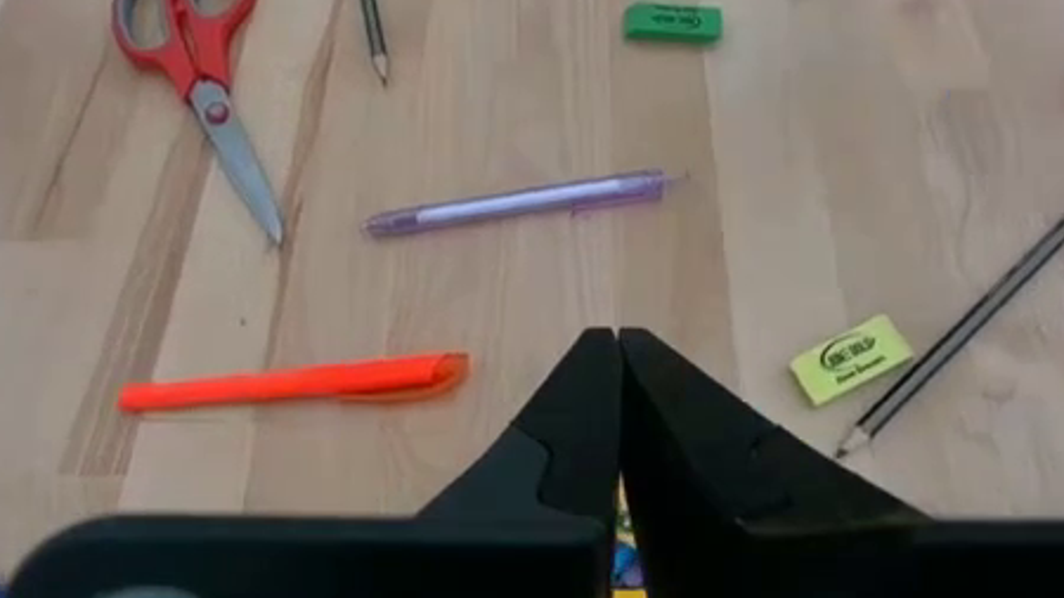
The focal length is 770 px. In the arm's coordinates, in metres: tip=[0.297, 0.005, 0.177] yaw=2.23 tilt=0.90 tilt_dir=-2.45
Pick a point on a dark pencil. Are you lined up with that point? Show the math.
Dark pencil: pixel (873, 421)
Spot straight below the gripper: (590, 552)
Offset right in the image ≈ 0.108 m
Offset up in the image ≈ 0.045 m
Image right, in the arm's axes = (cos(yaw), sin(yaw)) = (cos(2.23), sin(2.23)) = (-0.612, 0.790)
Image up, in the arm's axes = (-sin(yaw), cos(yaw)) = (-0.790, -0.612)
Move = offset right × image right + offset up × image up = 0.108 × (-0.612, 0.790) + 0.045 × (-0.790, -0.612) = (-0.102, 0.058) m
New position = tip + move = (0.297, 0.005) + (-0.102, 0.058) = (0.195, 0.063) m
Length of the move = √((-0.102)² + 0.058²) = 0.117 m
Lined up (within 0.02 m)? 0.117 ≥ 0.02, so no
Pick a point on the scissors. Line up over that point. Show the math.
Scissors: pixel (185, 48)
Spot straight below the gripper: (590, 552)
Offset right in the image ≈ -0.193 m
Offset up in the image ≈ 0.231 m
Image right, in the arm's axes = (cos(yaw), sin(yaw)) = (cos(2.23), sin(2.23)) = (-0.612, 0.790)
Image up, in the arm's axes = (-sin(yaw), cos(yaw)) = (-0.790, -0.612)
Move = offset right × image right + offset up × image up = -0.193 × (-0.612, 0.790) + 0.231 × (-0.790, -0.612) = (-0.064, -0.294) m
New position = tip + move = (0.297, 0.005) + (-0.064, -0.294) = (0.233, -0.289) m
Length of the move = √((-0.064)² + (-0.294)²) = 0.301 m
Lined up already (within 0.02 m)? 0.301 ≥ 0.02, so no
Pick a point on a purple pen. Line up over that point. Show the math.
Purple pen: pixel (625, 187)
Spot straight below the gripper: (590, 552)
Offset right in the image ≈ 0.021 m
Offset up in the image ≈ 0.147 m
Image right, in the arm's axes = (cos(yaw), sin(yaw)) = (cos(2.23), sin(2.23)) = (-0.612, 0.790)
Image up, in the arm's axes = (-sin(yaw), cos(yaw)) = (-0.790, -0.612)
Move = offset right × image right + offset up × image up = 0.021 × (-0.612, 0.790) + 0.147 × (-0.790, -0.612) = (-0.129, -0.073) m
New position = tip + move = (0.297, 0.005) + (-0.129, -0.073) = (0.168, -0.068) m
Length of the move = √((-0.129)² + (-0.073)²) = 0.148 m
Lined up already (within 0.02 m)? 0.148 ≥ 0.02, so no
